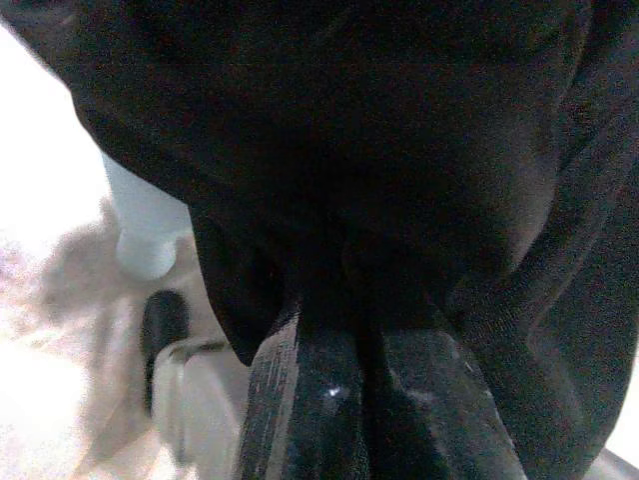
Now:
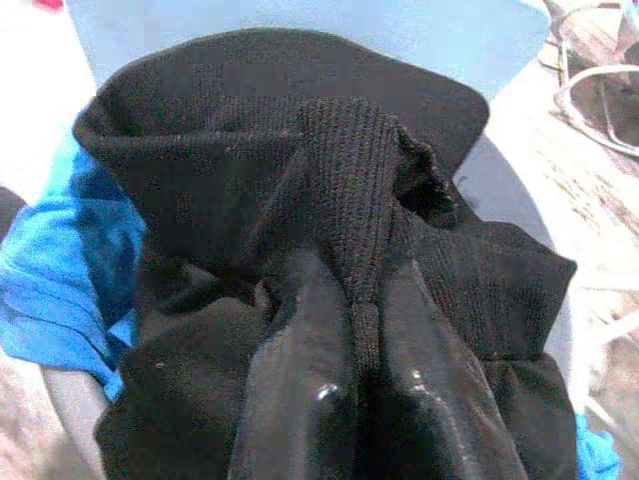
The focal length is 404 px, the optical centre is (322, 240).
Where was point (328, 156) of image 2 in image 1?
moved
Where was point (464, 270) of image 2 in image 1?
moved
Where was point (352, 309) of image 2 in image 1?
moved
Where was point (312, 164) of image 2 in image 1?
moved
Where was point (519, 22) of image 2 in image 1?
out of view
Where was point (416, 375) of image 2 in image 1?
moved
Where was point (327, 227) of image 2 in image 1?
moved
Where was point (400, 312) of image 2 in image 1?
moved
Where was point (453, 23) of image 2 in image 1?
out of view
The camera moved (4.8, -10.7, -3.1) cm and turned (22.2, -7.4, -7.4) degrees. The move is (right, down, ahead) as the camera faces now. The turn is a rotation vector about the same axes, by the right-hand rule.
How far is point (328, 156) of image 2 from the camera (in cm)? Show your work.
In image 1: it moved, so can't triangulate
Estimated depth ≈ 7.6 cm
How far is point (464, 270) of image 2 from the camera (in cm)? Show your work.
In image 1: it moved, so can't triangulate
Estimated depth ≈ 11.8 cm
